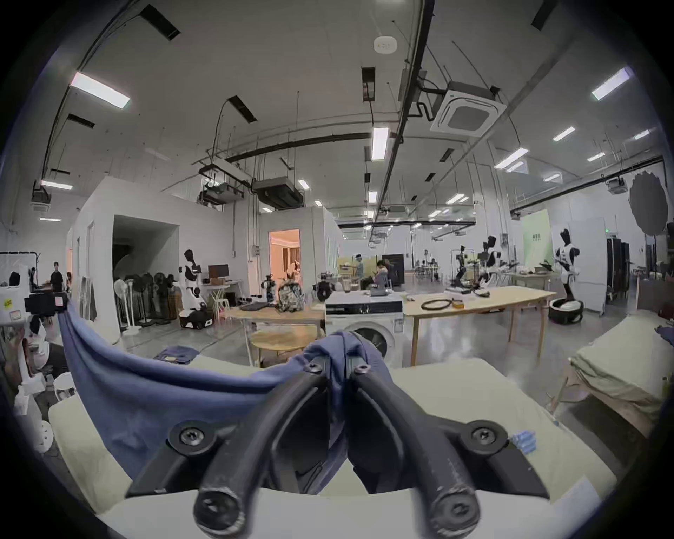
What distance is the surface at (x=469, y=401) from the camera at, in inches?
22.1 inches
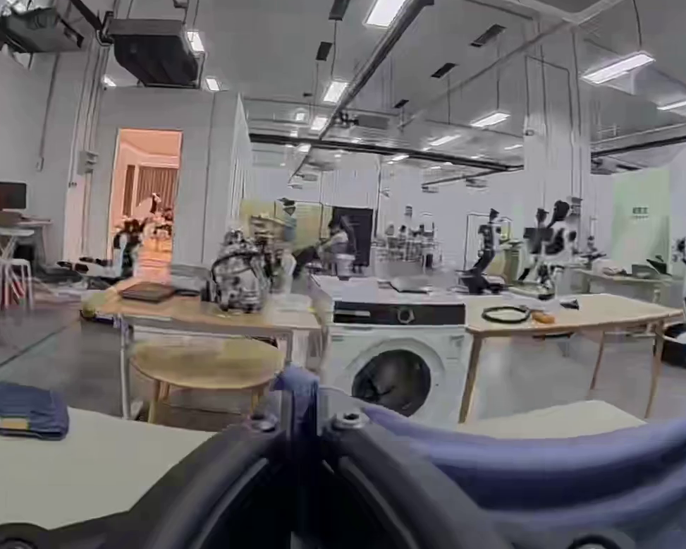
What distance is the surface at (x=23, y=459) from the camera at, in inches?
24.7 inches
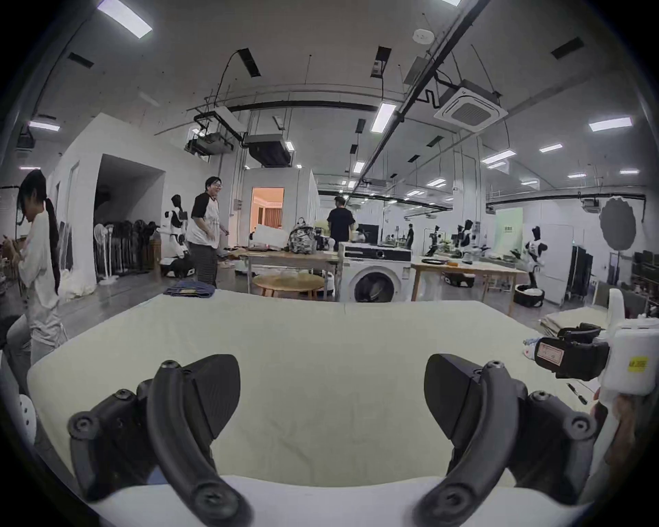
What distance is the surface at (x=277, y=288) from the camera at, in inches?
66.9 inches
